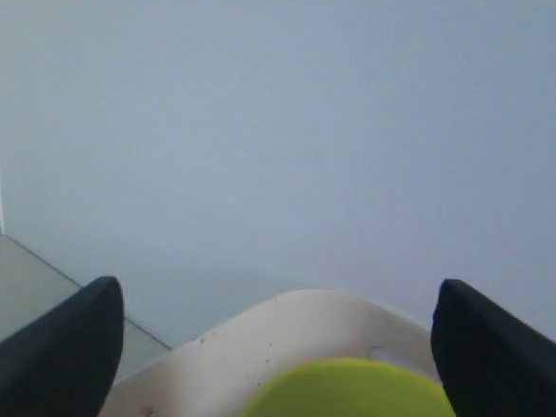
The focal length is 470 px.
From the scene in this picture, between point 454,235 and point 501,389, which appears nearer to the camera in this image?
point 501,389

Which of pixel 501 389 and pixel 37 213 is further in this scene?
pixel 37 213

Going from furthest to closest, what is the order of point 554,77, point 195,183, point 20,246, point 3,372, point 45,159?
1. point 20,246
2. point 45,159
3. point 195,183
4. point 554,77
5. point 3,372

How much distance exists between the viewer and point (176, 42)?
0.380 meters

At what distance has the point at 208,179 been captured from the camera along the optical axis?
39.8 cm

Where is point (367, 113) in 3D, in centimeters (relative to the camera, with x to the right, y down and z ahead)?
(5.9, -6.2, 30.2)

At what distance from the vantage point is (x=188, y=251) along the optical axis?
1.431ft

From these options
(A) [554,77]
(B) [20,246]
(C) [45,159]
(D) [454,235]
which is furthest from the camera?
(B) [20,246]

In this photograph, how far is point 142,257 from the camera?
0.479 metres

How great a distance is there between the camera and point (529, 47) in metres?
0.244

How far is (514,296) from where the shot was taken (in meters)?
0.274

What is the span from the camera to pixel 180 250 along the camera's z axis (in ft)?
1.450

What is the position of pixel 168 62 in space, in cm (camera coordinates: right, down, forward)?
(-9.1, -12.2, 39.0)

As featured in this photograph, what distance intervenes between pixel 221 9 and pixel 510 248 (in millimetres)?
258

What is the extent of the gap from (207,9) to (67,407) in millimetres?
333

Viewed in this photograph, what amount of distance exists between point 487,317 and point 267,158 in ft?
0.898

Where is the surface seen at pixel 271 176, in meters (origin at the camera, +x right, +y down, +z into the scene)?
(-0.005, -0.025, 0.358)

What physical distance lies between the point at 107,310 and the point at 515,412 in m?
0.075

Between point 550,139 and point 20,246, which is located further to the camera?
point 20,246

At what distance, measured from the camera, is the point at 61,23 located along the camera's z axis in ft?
1.495

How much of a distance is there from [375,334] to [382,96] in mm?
157

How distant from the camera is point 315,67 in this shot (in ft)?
1.033

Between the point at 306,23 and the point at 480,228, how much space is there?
0.567 ft
